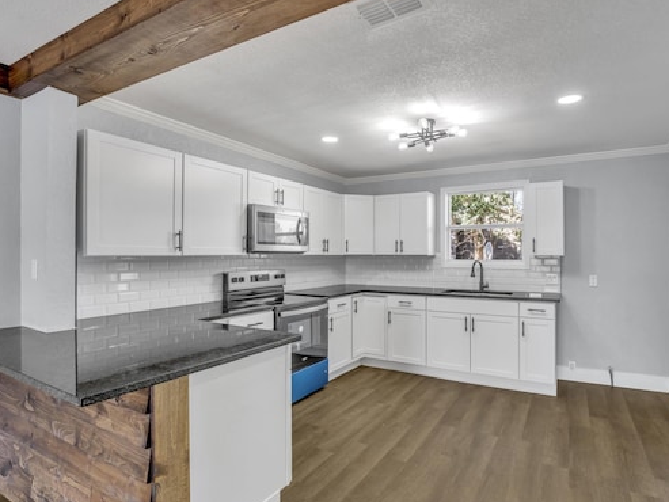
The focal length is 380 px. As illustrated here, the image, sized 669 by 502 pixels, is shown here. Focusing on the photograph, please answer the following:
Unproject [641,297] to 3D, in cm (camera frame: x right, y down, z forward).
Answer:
(316, 48, 374)

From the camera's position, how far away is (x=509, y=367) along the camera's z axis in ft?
12.3

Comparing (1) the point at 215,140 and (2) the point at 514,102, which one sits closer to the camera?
(2) the point at 514,102

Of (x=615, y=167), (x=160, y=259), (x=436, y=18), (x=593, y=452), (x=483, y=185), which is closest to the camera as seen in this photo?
(x=436, y=18)

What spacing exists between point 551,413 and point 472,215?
7.87 feet

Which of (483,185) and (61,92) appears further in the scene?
(483,185)

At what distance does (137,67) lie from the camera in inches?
78.5

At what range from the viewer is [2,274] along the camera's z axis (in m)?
2.41

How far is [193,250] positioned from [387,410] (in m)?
2.14

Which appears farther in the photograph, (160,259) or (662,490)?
(160,259)

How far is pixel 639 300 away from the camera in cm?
375

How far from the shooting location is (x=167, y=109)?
10.0ft

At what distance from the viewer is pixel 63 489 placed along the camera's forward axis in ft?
6.03

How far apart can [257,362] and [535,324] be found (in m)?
2.94

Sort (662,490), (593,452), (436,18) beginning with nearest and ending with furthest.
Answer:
(436,18) < (662,490) < (593,452)

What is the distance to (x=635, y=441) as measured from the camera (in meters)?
2.68

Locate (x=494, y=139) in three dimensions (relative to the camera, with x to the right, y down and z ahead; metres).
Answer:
(1.52, -1.06, 3.54)

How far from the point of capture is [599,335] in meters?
3.90

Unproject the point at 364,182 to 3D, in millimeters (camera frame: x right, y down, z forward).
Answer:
(445, -989, 5538)

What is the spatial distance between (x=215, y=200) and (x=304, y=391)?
1.89 metres

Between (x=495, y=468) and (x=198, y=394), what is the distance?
77.0 inches

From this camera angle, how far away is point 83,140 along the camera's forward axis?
8.40 ft

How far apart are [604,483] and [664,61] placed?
98.1 inches
